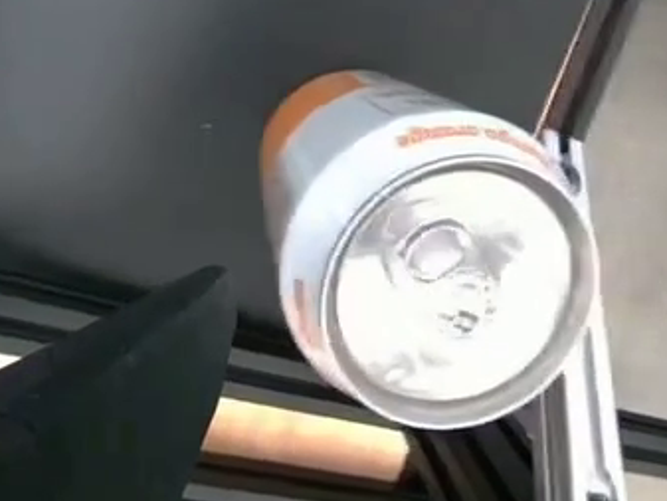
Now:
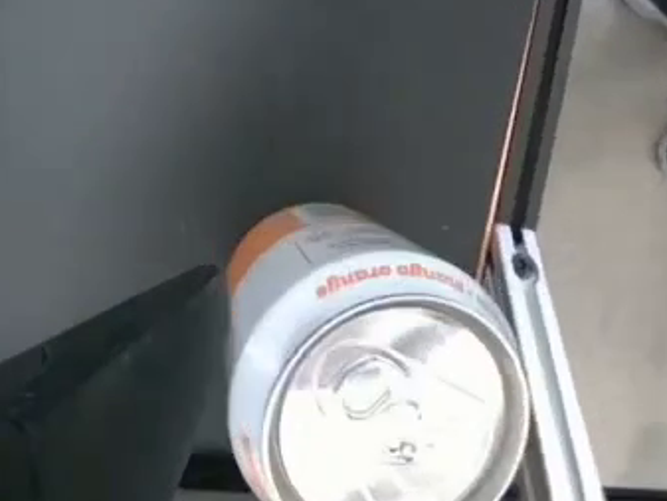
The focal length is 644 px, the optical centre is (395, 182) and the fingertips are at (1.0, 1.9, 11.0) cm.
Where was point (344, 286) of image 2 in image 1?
[428, 139]
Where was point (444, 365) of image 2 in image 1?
[517, 239]
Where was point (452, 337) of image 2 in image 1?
[528, 211]
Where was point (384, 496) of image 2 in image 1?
[436, 362]
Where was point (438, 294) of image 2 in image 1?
[525, 162]
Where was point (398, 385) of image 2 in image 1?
[466, 253]
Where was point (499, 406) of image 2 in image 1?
[565, 288]
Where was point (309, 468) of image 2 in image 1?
[363, 323]
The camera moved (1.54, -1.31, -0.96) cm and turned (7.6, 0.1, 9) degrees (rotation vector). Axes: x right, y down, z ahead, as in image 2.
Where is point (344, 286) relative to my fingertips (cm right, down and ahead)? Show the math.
In image 1: (428, 139)
Lens distortion: small
Corrected for the turn = (428, 139) rotated by (-7.6, -0.1, -9) degrees = (426, 220)
Shift in x = 426 − 344 = 82 px
Pixels from centre = 426 − 395 = 31 px
Depth = (focal length × move right − pixels from centre × move ahead) / shift = (644 × 1.54 − 31 × (-0.96)) / 82 = (991.76 − (-29.76)) / 82 = 1021.52 / 82 = 12.5 cm
Right of the camera = (x − centre x) × depth / focal length = (344 − 395) × 12.5 / 644 = -1.0 cm
Down from the camera = (y − centre y) × depth / focal length = (286 − 182) × 12.5 / 644 = 2.0 cm
From the fingertips = (right, down, depth) − fingertips = (-1.0, 2.0, 12.5) − (1.0, 1.9, 11.0) = (-2.0, 0.1, 1.5) cm
Between the fingers? maybe
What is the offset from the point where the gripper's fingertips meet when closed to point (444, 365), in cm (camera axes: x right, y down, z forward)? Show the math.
In image 1: (517, 239)
Lens distortion: small
Corrected for the turn = (517, 239) rotated by (-7.6, -0.1, -9) degrees = (532, 306)
Shift in x = 532 − 444 = 88 px
Pixels from centre = 532 − 395 = 137 px
Depth = (focal length × move right − pixels from centre × move ahead) / shift = (644 × 1.54 − 137 × (-0.96)) / 88 = (991.76 − (-131.52)) / 88 = 1123.28 / 88 = 12.8 cm
Right of the camera = (x − centre x) × depth / focal length = (444 − 395) × 12.8 / 644 = 1.0 cm
Down from the camera = (y − centre y) × depth / focal length = (365 − 182) × 12.8 / 644 = 3.6 cm
From the fingertips = (right, down, depth) − fingertips = (1.0, 3.6, 12.8) − (1.0, 1.9, 11.0) = (0.0, 1.7, 1.8) cm
Between the fingers? no
